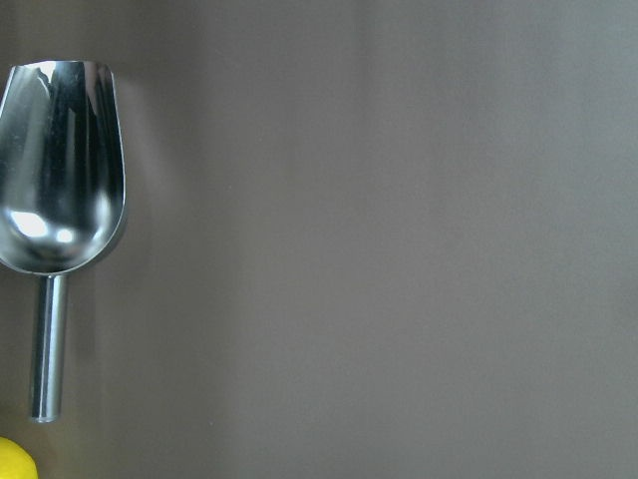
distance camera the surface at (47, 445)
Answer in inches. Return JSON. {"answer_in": 14.1}
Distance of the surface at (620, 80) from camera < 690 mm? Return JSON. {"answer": true}
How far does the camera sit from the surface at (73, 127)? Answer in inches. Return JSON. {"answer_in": 12.4}
